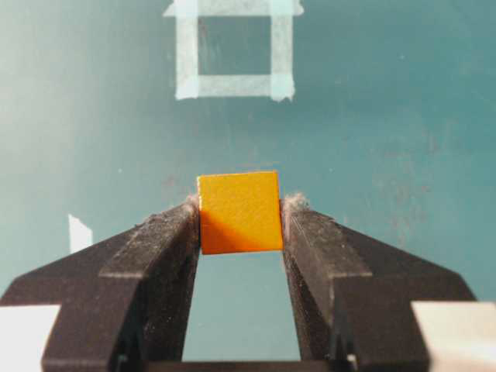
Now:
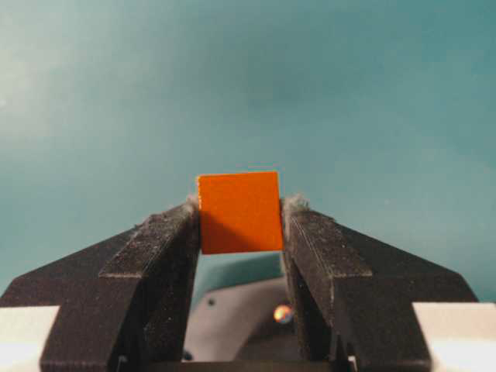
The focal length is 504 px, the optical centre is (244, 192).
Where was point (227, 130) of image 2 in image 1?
out of view
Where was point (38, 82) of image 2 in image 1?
out of view
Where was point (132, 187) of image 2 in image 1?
out of view
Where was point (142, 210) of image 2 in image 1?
out of view
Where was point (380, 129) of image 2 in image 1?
out of view
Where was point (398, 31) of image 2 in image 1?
out of view
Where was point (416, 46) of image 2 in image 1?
out of view
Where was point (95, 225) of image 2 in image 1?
out of view
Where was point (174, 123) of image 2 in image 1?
out of view
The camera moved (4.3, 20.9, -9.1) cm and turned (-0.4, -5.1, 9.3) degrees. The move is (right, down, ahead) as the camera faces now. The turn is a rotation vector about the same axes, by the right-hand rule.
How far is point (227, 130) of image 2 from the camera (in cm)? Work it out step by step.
Match in image 1: out of view, so can't triangulate
Depth: about 35.7 cm
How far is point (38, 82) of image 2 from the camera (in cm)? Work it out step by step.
Match in image 1: out of view, so can't triangulate
Depth: about 36.9 cm
